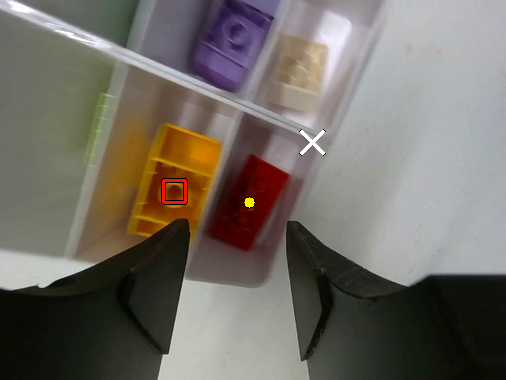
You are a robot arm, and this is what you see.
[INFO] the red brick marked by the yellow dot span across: 3.3cm
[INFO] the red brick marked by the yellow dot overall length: 6.4cm
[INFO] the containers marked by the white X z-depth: 16.8cm
